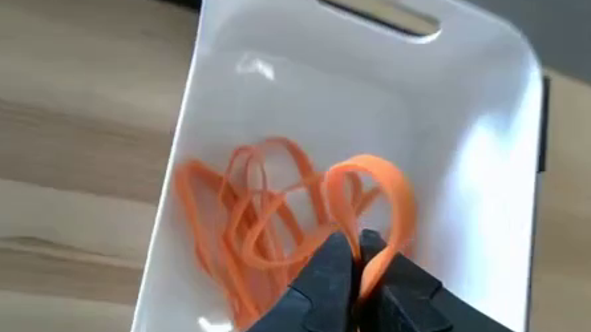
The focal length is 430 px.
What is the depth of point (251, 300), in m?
0.193
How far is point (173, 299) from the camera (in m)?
0.190
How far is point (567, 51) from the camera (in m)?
1.598
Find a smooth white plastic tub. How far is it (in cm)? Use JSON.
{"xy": [306, 75], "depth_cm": 22.2}
